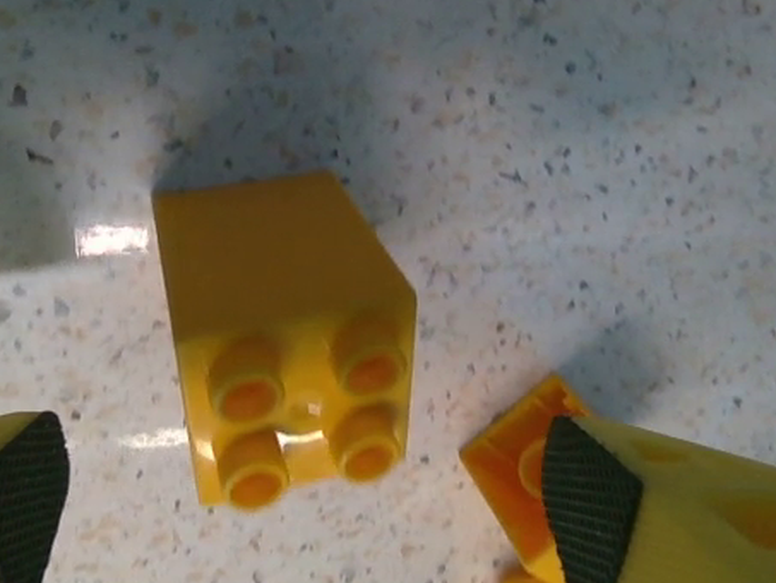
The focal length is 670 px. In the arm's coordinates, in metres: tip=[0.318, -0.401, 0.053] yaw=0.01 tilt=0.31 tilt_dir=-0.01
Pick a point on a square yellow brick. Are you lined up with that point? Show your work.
Square yellow brick: at (292, 335)
Spot straight below the gripper: (303, 448)
Error right in the picture ~ -0.002 m
Error up in the picture ~ 0.020 m
Picture right, in the arm's axes = (cos(yaw), sin(yaw)) = (cos(0.01), sin(0.01)) = (1.000, 0.010)
Picture up, in the arm's axes = (-sin(yaw), cos(yaw)) = (-0.010, 1.000)
Move = error right * picture right + error up * picture up = -0.002 * (1.000, 0.010) + 0.020 * (-0.010, 1.000) = (-0.002, 0.020) m
Goal = tip + move = (0.318, -0.401) + (-0.002, 0.020) = (0.316, -0.381) m
Distance to move = sqrt((-0.002)**2 + 0.020**2) = 0.02010 m
Lined up (within 0.02 m)? 0.02010 >= 0.02, so no
